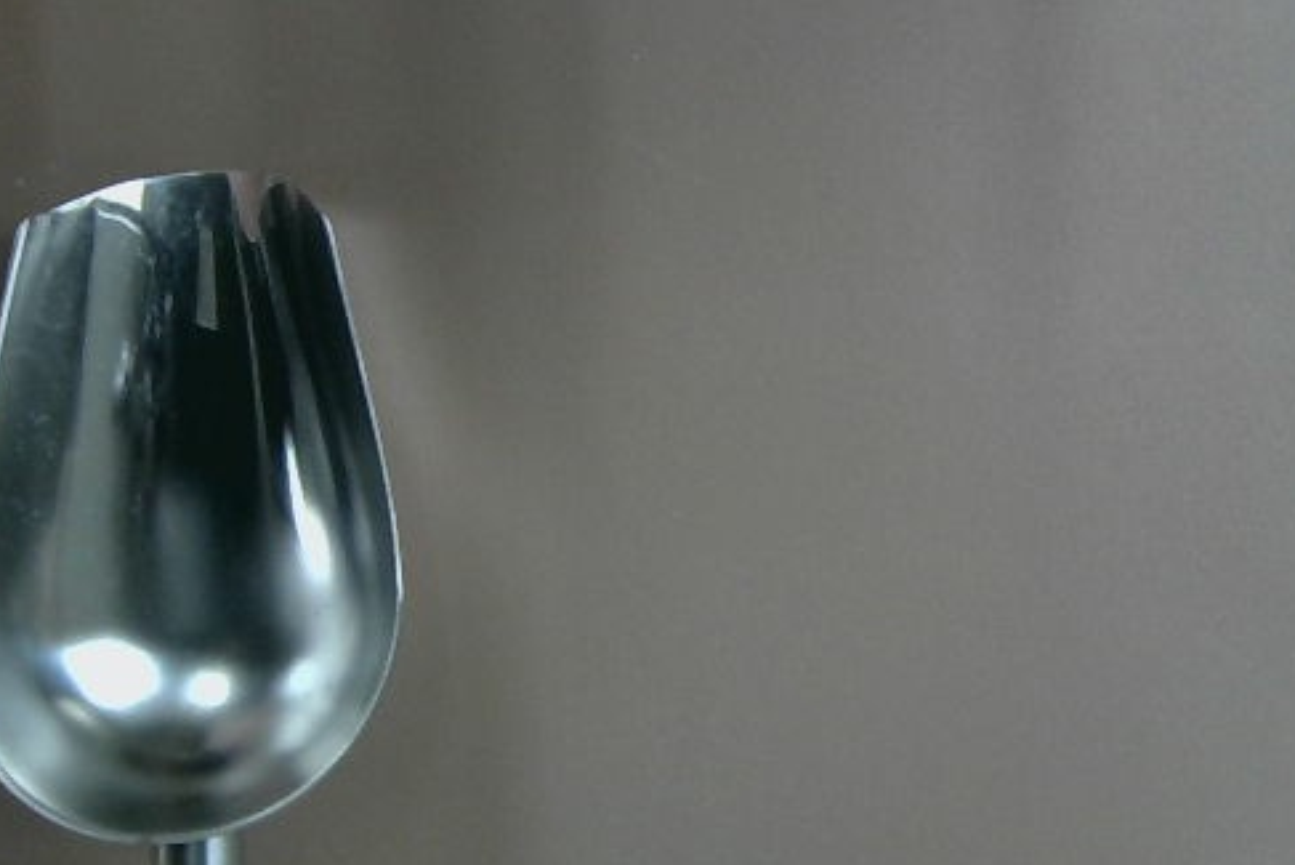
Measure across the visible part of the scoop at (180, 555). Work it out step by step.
Real size ~ 14.9 cm
Edge pixels: (139, 841), (236, 177)
Size in the image = sqrt((236 - 139)**2 + (841 - 177)**2) = 671 px
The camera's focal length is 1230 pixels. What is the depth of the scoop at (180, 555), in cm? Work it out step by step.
Depth = focal length * real size / size in the image = 1230 * 14.9 / 671 = 27.3 cm
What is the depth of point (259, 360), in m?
0.288
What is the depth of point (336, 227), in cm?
30.2
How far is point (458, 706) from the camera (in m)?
0.313
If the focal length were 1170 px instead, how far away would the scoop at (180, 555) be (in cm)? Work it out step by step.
Depth = focal length * real size / size in the image = 1170 * 14.9 / 671 = 26.0 cm
